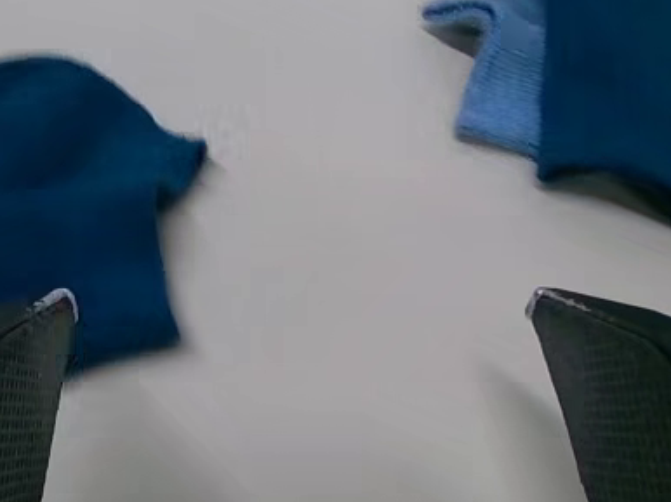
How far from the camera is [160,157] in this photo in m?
0.16

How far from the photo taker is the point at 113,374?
0.12 metres

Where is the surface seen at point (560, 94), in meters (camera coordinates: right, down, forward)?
(0.058, -0.041, 0.185)

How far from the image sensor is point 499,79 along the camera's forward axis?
0.19 metres

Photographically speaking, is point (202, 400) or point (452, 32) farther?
point (452, 32)

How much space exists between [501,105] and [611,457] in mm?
117

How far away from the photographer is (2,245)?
13.6 centimetres

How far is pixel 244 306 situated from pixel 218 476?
0.119 ft

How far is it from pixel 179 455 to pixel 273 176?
72mm

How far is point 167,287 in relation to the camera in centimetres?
13.8

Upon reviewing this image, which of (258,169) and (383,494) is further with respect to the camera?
(258,169)

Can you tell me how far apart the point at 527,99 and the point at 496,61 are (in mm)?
15

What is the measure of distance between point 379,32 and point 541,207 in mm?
76

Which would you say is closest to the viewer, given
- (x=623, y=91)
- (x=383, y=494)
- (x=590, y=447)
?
(x=590, y=447)

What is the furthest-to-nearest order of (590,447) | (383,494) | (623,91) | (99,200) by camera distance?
(623,91)
(99,200)
(383,494)
(590,447)

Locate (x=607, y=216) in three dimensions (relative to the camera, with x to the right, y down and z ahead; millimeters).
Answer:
(64, -8, 169)

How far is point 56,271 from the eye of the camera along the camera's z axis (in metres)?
0.14

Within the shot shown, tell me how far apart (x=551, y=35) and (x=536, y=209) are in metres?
0.06

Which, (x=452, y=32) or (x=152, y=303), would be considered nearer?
(x=152, y=303)

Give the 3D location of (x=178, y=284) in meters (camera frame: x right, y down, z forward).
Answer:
(-0.033, 0.007, 0.139)

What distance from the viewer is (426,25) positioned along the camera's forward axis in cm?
21.2

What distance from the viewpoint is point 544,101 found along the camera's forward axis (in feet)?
0.60

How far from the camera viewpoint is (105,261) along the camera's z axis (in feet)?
0.46
